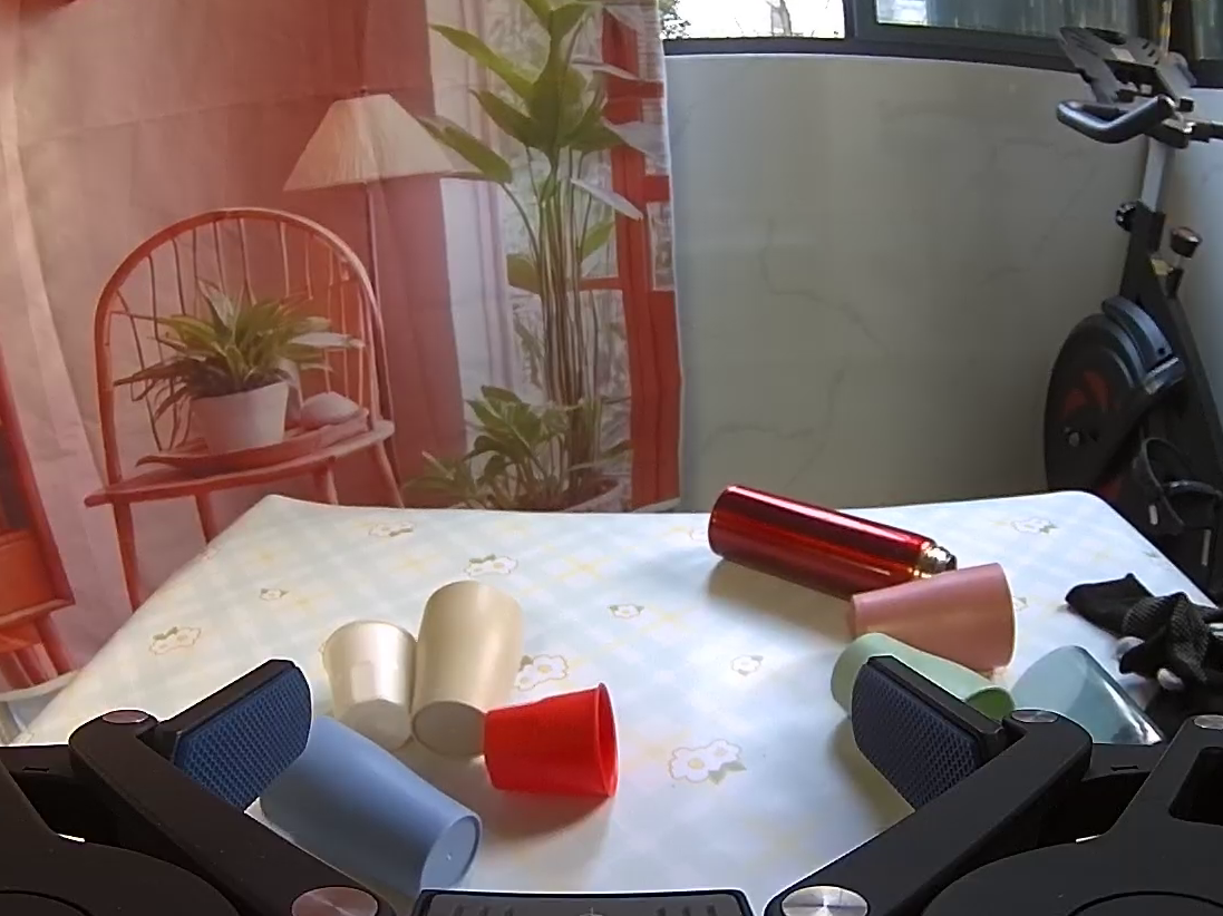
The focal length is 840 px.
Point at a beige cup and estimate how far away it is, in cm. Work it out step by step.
Position in the image: (467, 643)
Opposite edges: (415, 664), (517, 674)
Apparent size = √((517 - 415)² + (674 - 664)²) = 102 px
Real size ≈ 6.1 cm
Depth = focal length · real size / apparent size = 840 · 6.1 / 102 = 50.2 cm
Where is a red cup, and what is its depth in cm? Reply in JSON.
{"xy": [549, 749], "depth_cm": 41.0}
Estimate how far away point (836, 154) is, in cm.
138.7
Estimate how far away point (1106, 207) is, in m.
1.33
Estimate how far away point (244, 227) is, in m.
0.96
